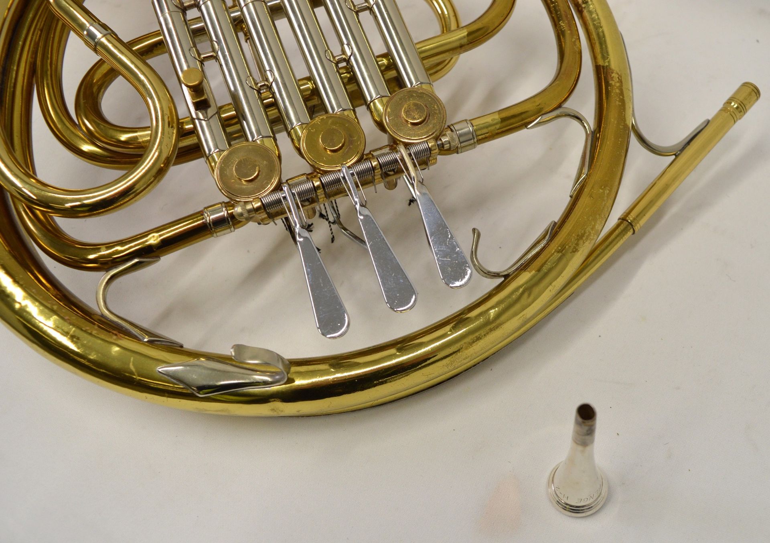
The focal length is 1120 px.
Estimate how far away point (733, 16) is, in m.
0.626
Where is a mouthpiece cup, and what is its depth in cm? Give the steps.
Location: (579, 471)
Endpoints: (574, 516), (586, 403)
Size in the image = √((586 - 574)² + (516 - 403)²) = 114 px
True size ≈ 4.8 cm
Distance = focal length · true size / size in the image = 1120 · 4.8 / 114 = 47.2 cm
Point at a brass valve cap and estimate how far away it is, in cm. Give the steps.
Location: (414, 115)
Endpoints: (384, 118), (446, 113)
Size in the image = √((446 - 384)² + (118 - 113)²) = 62 px
True size ≈ 2.7 cm
Distance = focal length · true size / size in the image = 1120 · 2.7 / 62 = 48.8 cm
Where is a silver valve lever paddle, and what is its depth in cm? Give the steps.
Location: (316, 273)
Endpoints: (285, 184), (339, 336)
Size in the image = √((339 - 285)² + (336 - 184)²) = 161 px
True size ≈ 6.8 cm
Distance = focal length · true size / size in the image = 1120 · 6.8 / 161 = 47.3 cm
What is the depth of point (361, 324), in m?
0.545
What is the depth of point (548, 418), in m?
0.517
